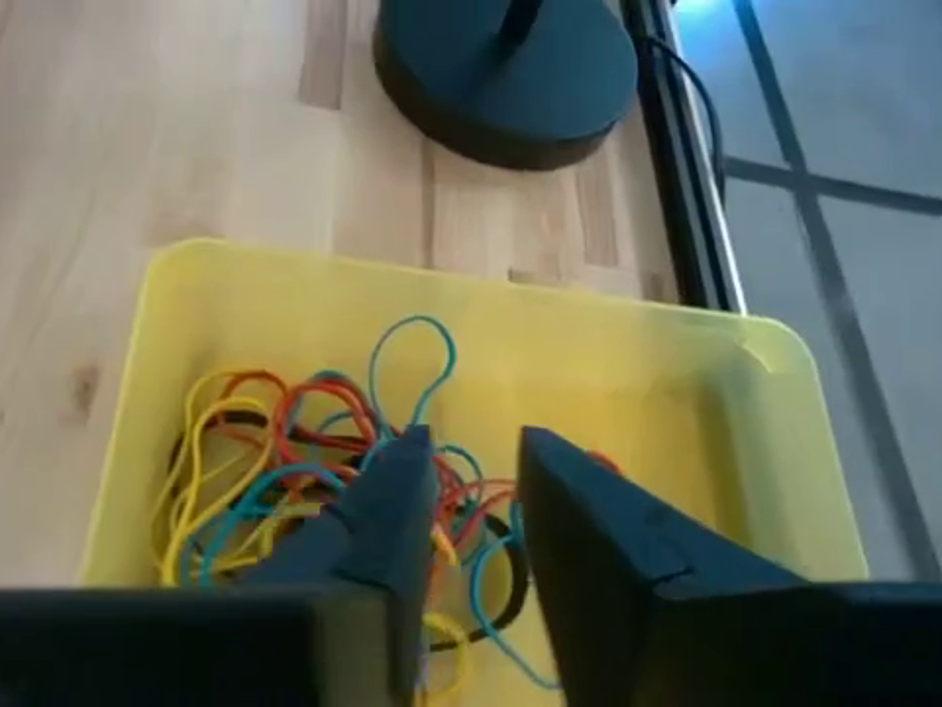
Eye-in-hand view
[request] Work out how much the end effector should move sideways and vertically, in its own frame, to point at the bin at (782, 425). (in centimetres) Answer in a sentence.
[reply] To line the gripper up with the bin at (782, 425) in its own frame, it should move 14.0 cm to the right and 6.9 cm down.
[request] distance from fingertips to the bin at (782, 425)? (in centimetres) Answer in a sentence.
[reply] The distance from the fingertips to the bin at (782, 425) is 21.4 cm.
